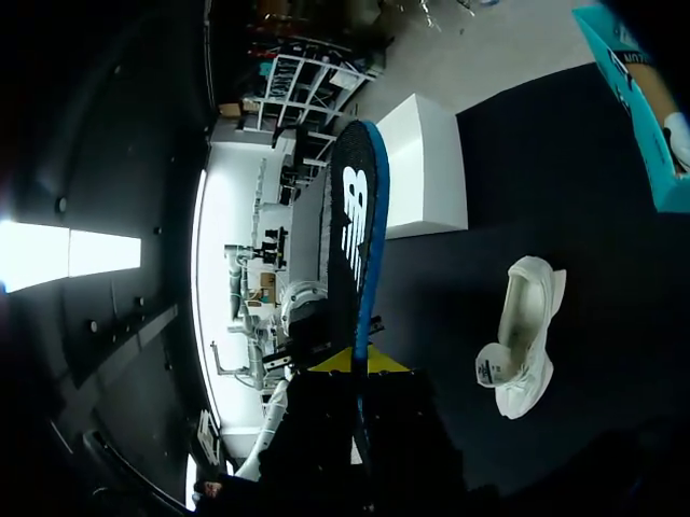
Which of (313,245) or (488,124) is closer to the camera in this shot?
(488,124)

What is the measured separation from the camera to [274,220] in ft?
13.446

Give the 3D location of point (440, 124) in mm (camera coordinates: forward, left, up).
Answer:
(415, -178, 316)

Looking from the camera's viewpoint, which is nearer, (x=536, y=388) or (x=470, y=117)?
(x=536, y=388)

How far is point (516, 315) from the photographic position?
0.308 metres

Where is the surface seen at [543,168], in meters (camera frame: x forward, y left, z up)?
(0.279, -0.328, 0.174)

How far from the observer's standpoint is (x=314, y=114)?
3890mm

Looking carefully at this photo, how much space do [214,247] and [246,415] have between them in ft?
13.465

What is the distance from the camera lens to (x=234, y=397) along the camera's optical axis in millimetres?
4085

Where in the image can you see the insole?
(352,215)

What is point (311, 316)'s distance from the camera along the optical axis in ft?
0.822

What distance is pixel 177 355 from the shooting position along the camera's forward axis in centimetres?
349.5

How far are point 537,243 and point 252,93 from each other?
13.166ft

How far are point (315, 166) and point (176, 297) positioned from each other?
3999 mm

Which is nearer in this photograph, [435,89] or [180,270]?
[435,89]

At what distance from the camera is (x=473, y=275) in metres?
0.441

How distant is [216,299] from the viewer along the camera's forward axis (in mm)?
3958

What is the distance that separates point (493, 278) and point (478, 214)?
0.138m
